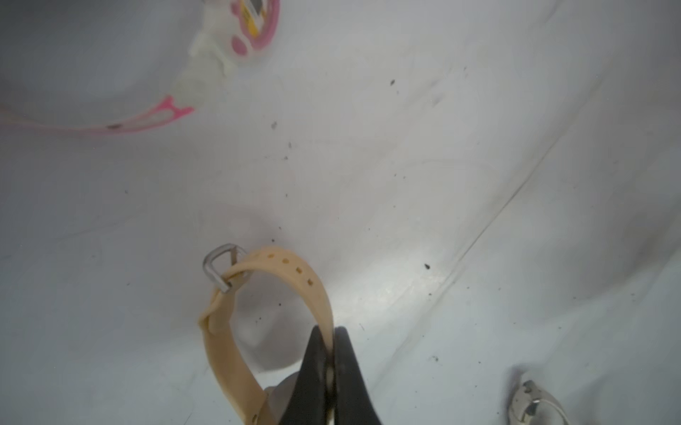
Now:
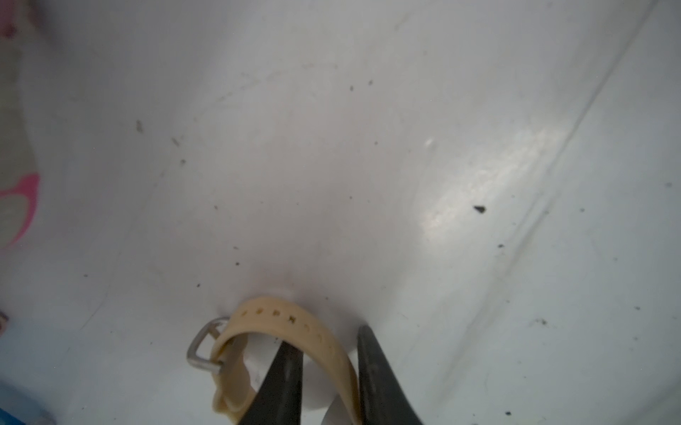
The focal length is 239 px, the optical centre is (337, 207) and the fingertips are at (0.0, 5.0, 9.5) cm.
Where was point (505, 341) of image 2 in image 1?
[413, 370]
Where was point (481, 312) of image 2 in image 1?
[406, 340]
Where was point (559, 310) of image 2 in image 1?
[447, 352]
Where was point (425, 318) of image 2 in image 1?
[373, 334]
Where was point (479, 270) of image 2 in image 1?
[414, 307]
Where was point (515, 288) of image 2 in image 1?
[429, 328]
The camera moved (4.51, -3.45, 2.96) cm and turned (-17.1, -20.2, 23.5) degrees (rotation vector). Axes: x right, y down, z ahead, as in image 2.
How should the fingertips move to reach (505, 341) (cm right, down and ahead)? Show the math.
Same point in image 1: (413, 370)
Lens distortion: small
Without the rotation = (413, 370) rotated by (17.1, 20.2, -23.5) degrees = (557, 244)
Parallax in y = 244 - 341 = -97 px
Pixels from centre = 244 - 207 = 37 px
Depth = (focal length * move down - pixels from centre * move ahead) / parallax = (239 * (-3.45) - 37 * 2.96) / (-97) = (-824.55 - 109.52) / (-97) = -934.07 / (-97) = 9.6 cm
Right of the camera ~ 6.8 cm
Down from the camera ~ 5.1 cm
From the fingertips = (right, down, depth) - fingertips = (6.8, 5.1, 9.6) - (0.0, 5.0, 9.5) = (6.8, 0.1, 0.1) cm
Would closing now pinch that exact spot? no
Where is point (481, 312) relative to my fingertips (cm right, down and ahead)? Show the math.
Same point in image 1: (406, 340)
Lens distortion: small
Without the rotation = (406, 340) rotated by (17.1, 20.2, -23.5) degrees = (539, 218)
Parallax in y = 218 - 312 = -94 px
Pixels from centre = 218 - 207 = 11 px
Depth = (focal length * move down - pixels from centre * move ahead) / parallax = (239 * (-3.45) - 11 * 2.96) / (-94) = (-824.55 - 32.56) / (-94) = -857.11 / (-94) = 9.1 cm
Right of the camera ~ 5.5 cm
Down from the camera ~ 3.8 cm
From the fingertips = (right, down, depth) - fingertips = (5.5, 3.8, 9.1) - (0.0, 5.0, 9.5) = (5.5, -1.2, -0.4) cm
Would closing now pinch that exact spot? no
